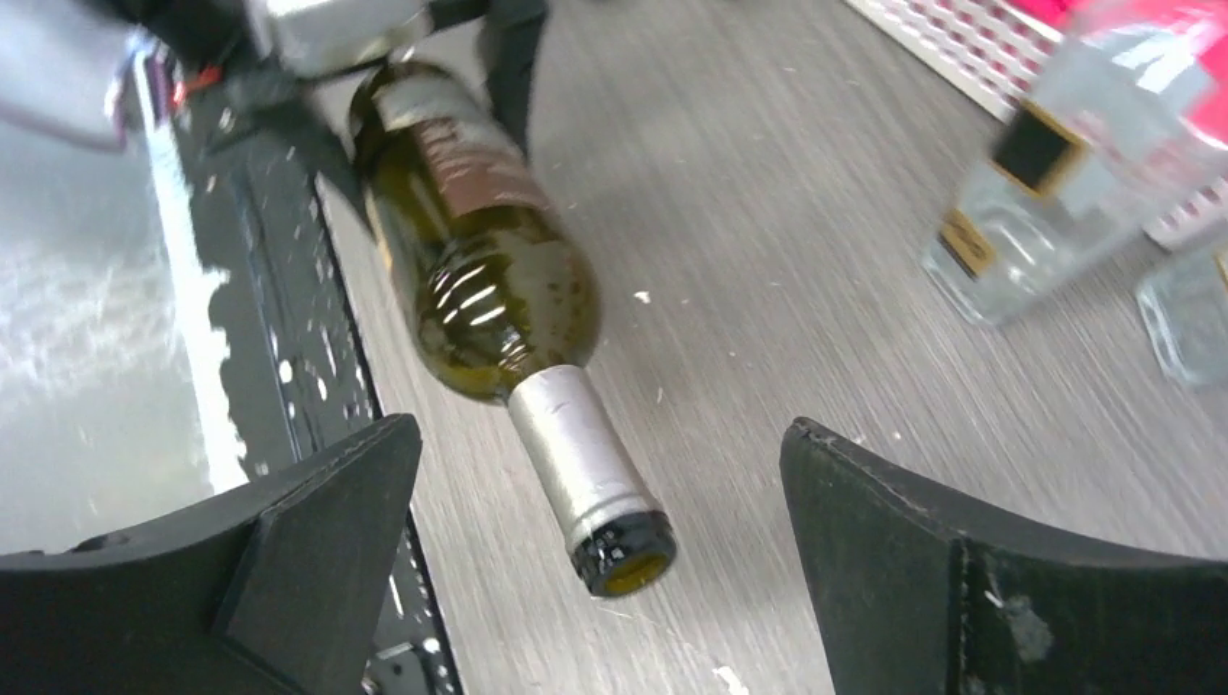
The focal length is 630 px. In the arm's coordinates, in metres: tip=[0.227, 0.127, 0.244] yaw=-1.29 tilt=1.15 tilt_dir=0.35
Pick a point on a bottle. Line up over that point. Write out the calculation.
Bottle: at (488, 267)
Going straight down, the gripper lands at: (614, 448)
Gap right in the image ~ -0.045 m
Gap up in the image ~ 0.064 m
Image right, in the arm's axes = (cos(yaw), sin(yaw)) = (cos(-1.29), sin(-1.29)) = (0.277, -0.961)
Image up, in the arm's axes = (-sin(yaw), cos(yaw)) = (0.961, 0.277)
Move = gap right * image right + gap up * image up = -0.045 * (0.277, -0.961) + 0.064 * (0.961, 0.277) = (0.049, 0.061) m
Goal = tip + move = (0.227, 0.127) + (0.049, 0.061) = (0.276, 0.188) m
Length of the move = sqrt(0.049**2 + 0.061**2) = 0.078 m
Lined up already (within 0.02 m)? 0.078 >= 0.02, so no
